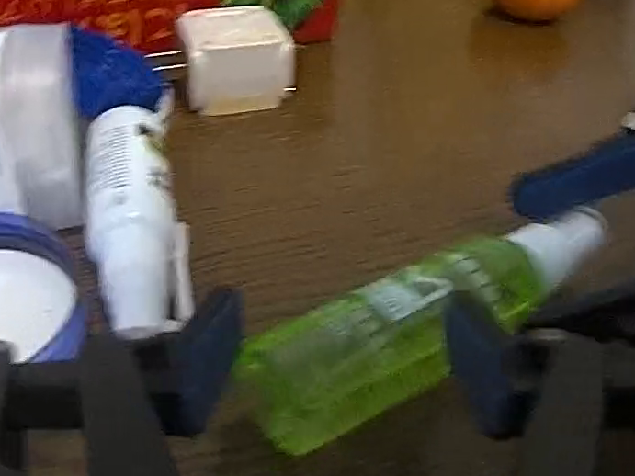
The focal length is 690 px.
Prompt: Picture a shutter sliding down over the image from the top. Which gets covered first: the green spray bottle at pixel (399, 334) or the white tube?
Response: The white tube

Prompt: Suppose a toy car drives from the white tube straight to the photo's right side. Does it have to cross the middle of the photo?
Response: Yes

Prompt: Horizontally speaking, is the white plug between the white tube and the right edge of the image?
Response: Yes

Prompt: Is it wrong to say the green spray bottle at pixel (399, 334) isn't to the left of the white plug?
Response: No

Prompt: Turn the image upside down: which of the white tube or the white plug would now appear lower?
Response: The white plug

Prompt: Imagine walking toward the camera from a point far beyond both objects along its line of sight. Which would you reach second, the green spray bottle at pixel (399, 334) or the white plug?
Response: The green spray bottle

